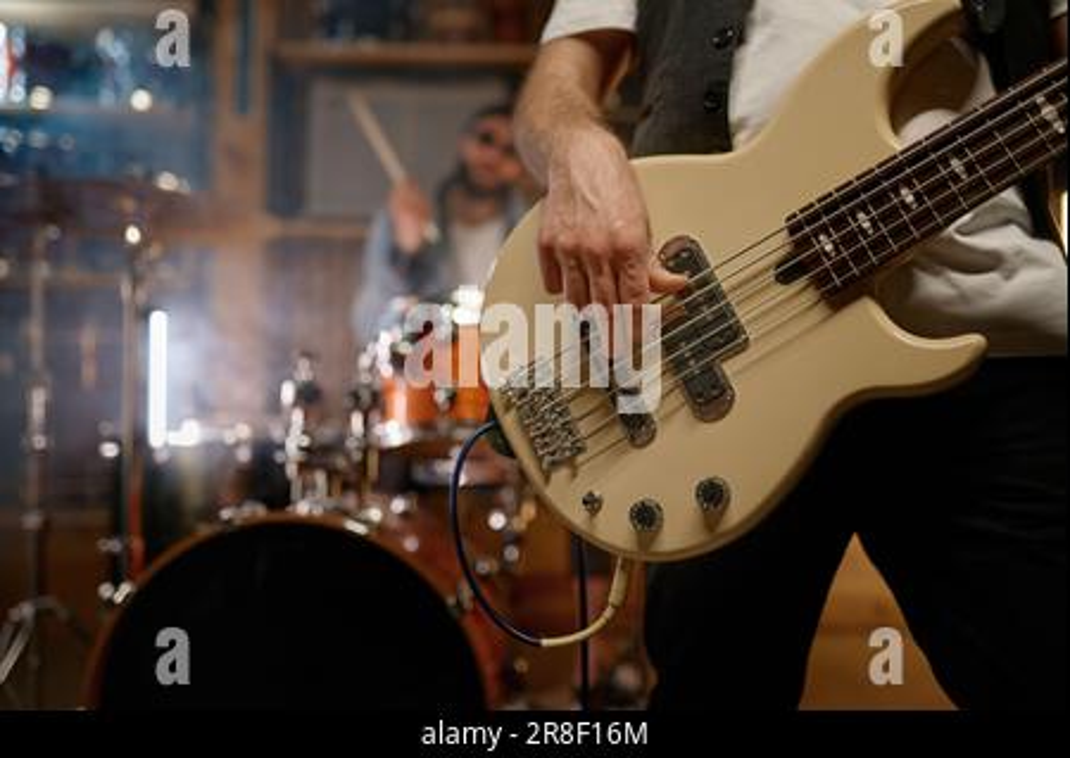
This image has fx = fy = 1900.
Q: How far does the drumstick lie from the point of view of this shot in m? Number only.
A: 2.96
